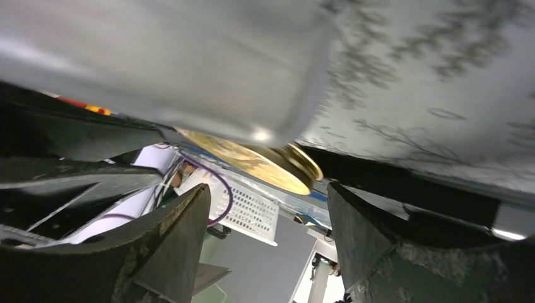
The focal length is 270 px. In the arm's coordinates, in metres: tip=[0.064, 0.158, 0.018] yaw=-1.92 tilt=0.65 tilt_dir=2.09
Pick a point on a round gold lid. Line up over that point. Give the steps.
Round gold lid: at (283, 166)
Where the gripper would land: (273, 178)
Error right in the picture ≈ 0.003 m
Error up in the picture ≈ 0.036 m
Picture right, in the arm's axes = (cos(yaw), sin(yaw)) = (cos(-1.92), sin(-1.92)) = (-0.342, -0.940)
Picture up, in the arm's axes = (-sin(yaw), cos(yaw)) = (0.940, -0.342)
Move = error right × picture right + error up × picture up = 0.003 × (-0.342, -0.940) + 0.036 × (0.940, -0.342) = (0.033, -0.015) m
Target = tip + move = (0.064, 0.158) + (0.033, -0.015) = (0.097, 0.143) m
Distance to move = √(0.033² + (-0.015)²) = 0.036 m
Lined up to begin with (within 0.02 m)? 0.036 ≥ 0.02, so no
